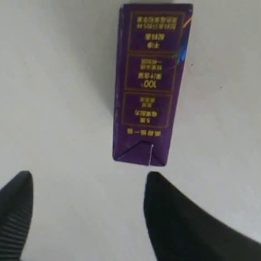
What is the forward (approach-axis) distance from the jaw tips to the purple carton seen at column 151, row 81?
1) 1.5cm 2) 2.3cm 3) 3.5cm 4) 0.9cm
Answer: 3
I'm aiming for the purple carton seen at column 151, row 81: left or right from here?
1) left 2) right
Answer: 2
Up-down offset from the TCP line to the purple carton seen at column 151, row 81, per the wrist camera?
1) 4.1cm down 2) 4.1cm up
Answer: 2
